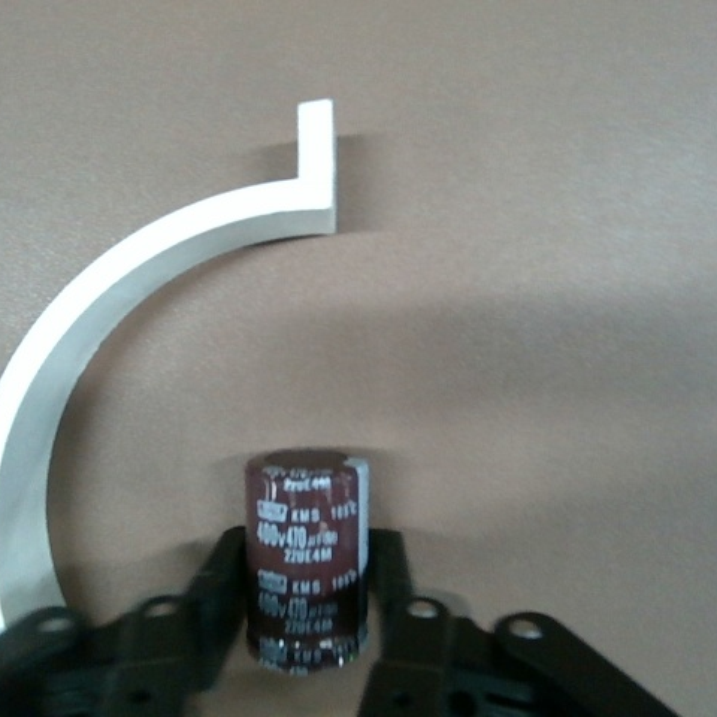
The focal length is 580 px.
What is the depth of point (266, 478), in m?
0.131
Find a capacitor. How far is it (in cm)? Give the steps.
Pixel: (306, 493)
Edges: (247, 562), (366, 562)
Apparent size = 366 - 247 = 119 px
Real size: about 2.8 cm
Distance = focal length * real size / apparent size = 580 * 2.8 / 119 = 13.6 cm
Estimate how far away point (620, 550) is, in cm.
15.9
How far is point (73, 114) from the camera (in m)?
0.150
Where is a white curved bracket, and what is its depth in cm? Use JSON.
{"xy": [12, 575], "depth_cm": 13.9}
